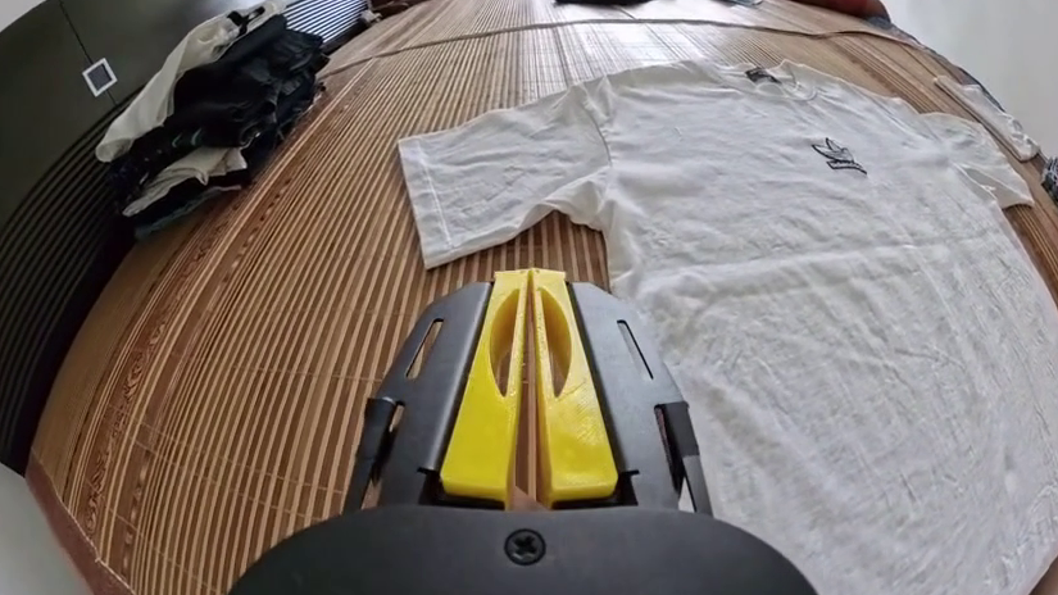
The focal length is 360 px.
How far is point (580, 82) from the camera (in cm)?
52.2
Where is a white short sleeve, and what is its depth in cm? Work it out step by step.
Position in the image: (487, 181)
Endpoints: (411, 199), (606, 150)
Apparent size = sqrt((606 - 411)**2 + (199 - 150)**2) = 201 px
Physical size ~ 23.7 cm
Depth = focal length * physical size / apparent size = 360 * 23.7 / 201 = 42.4 cm
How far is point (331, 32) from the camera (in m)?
1.39
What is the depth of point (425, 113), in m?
0.55
